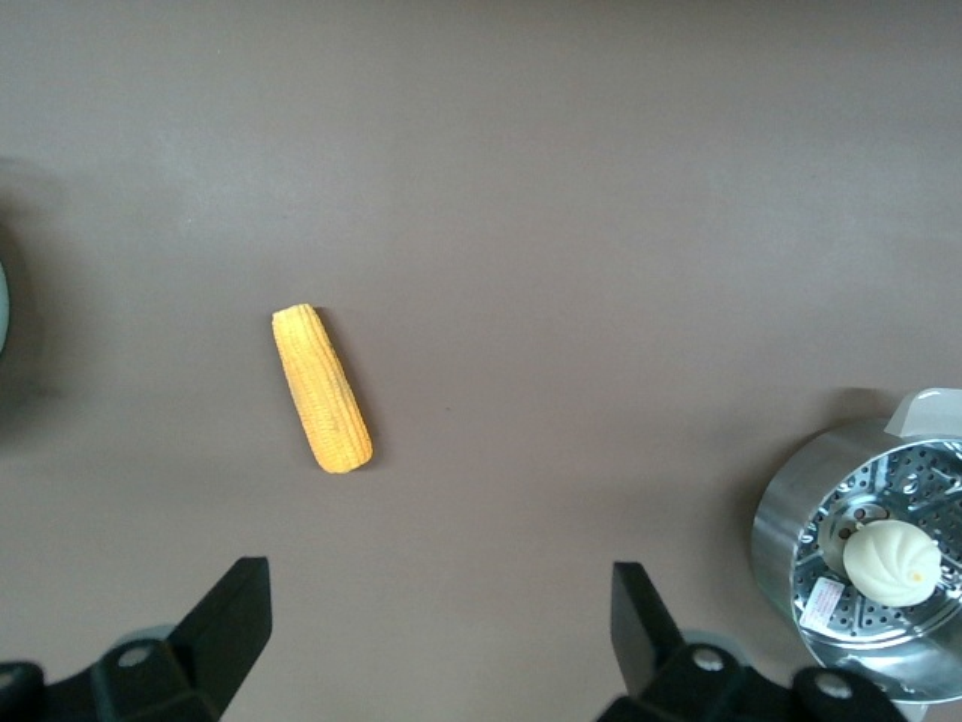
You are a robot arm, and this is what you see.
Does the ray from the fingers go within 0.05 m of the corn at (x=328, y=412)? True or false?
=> false
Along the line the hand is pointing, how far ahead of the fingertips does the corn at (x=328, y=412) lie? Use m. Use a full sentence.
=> The fingertips would draw even with the corn at (x=328, y=412) after a forward move of 0.337 m.
